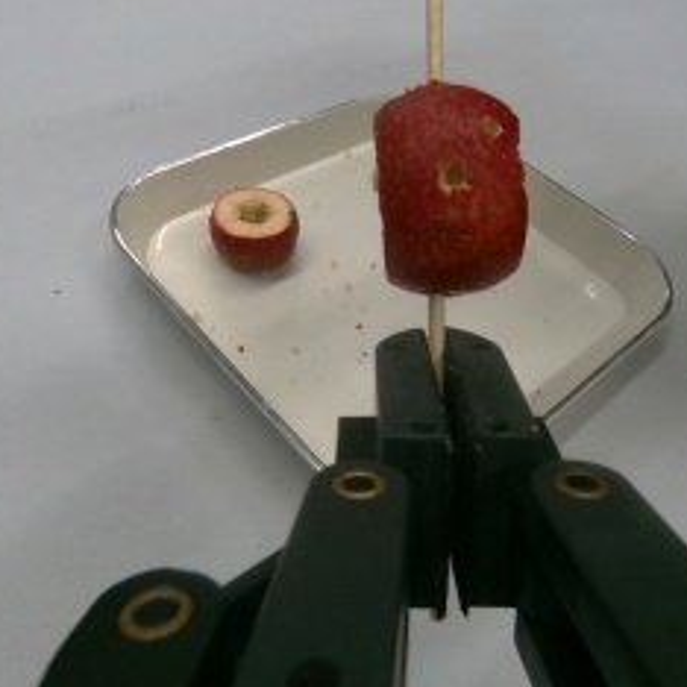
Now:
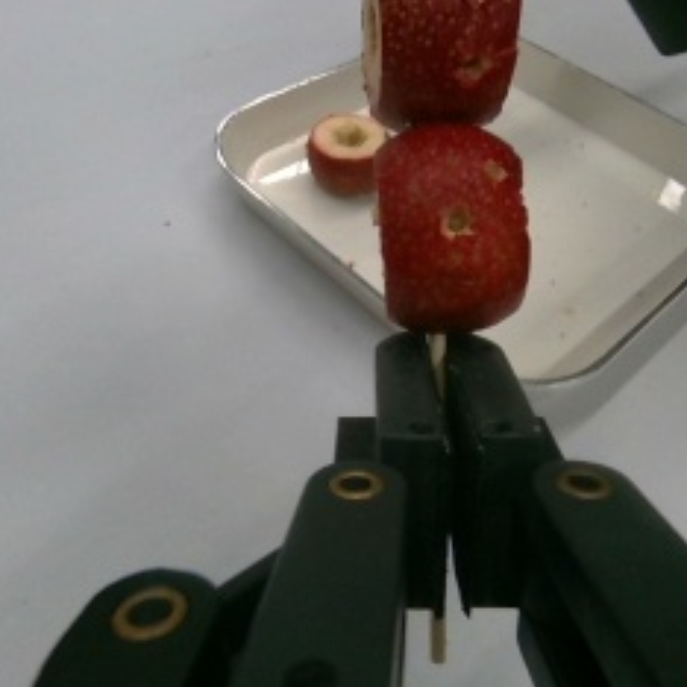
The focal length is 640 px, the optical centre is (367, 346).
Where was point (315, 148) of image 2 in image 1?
[216, 223]
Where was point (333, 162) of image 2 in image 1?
[233, 240]
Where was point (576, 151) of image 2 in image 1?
hidden
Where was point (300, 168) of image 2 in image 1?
[205, 239]
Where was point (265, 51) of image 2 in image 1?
[191, 108]
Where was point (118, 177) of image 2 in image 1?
[12, 238]
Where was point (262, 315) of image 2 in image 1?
[139, 400]
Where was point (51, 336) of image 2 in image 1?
out of view
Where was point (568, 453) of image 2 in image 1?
hidden
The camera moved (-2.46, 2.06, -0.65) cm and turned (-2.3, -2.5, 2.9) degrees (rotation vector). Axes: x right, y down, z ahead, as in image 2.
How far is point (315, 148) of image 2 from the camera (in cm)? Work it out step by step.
In image 1: (216, 223)
Lens distortion: small
Corrected for the turn = (216, 223) rotated by (2.3, 2.5, -2.9) degrees = (237, 205)
Disparity in x = 237 - 315 = -78 px
Pixels from centre = 237 - 367 = -130 px
Depth = (focal length * move right - pixels from centre * move ahead) / disparity = (640 * (-2.46) - (-130) * (-0.65)) / (-78) = (-1574.4 - 84.5) / (-78) = -1658.9 / (-78) = 21.3 cm
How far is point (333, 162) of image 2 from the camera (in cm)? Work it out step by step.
In image 1: (233, 240)
Lens distortion: small
Corrected for the turn = (233, 240) rotated by (2.3, 2.5, -2.9) degrees = (255, 221)
Disparity in x = 255 - 333 = -78 px
Pixels from centre = 255 - 367 = -112 px
Depth = (focal length * move right - pixels from centre * move ahead) / disparity = (640 * (-2.46) - (-112) * (-0.65)) / (-78) = (-1574.4 - 72.8) / (-78) = -1647.2 / (-78) = 21.1 cm
